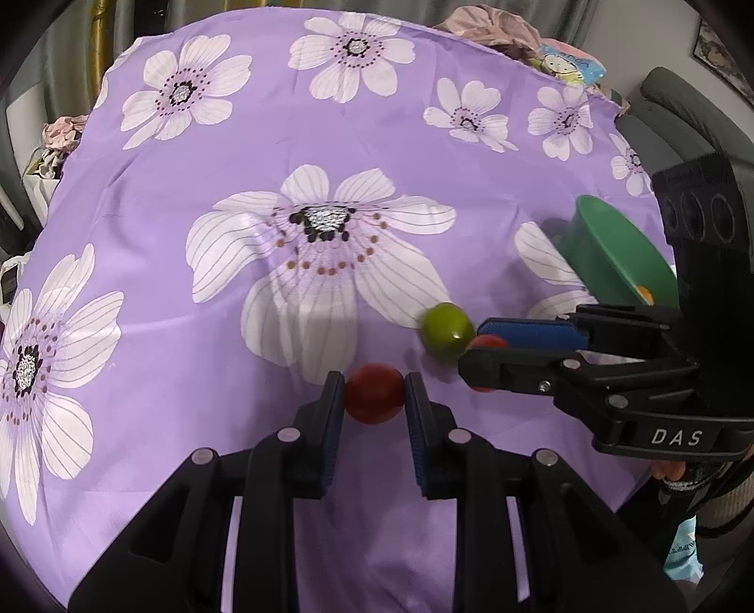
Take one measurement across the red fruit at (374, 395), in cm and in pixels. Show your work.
Actual span: about 2.7 cm
Opposite edges: (374, 363), (374, 424)
Span in the image = 424 - 363 = 61 px
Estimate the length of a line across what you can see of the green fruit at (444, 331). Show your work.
Actual span: about 3.6 cm
Opposite edges: (428, 352), (462, 309)
Span in the image = sqrt((462 - 428)^2 + (352 - 309)^2) = 55 px
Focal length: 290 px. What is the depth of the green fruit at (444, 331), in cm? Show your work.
Distance from the camera = focal length * actual span / span in the image = 290 * 3.6 / 55 = 19.0 cm
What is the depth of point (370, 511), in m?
0.127
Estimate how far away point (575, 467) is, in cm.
15.0
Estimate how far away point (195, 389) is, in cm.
14.2
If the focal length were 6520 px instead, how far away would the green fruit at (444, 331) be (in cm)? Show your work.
Distance from the camera = focal length * actual span / span in the image = 6520 * 3.6 / 55 = 426.8 cm
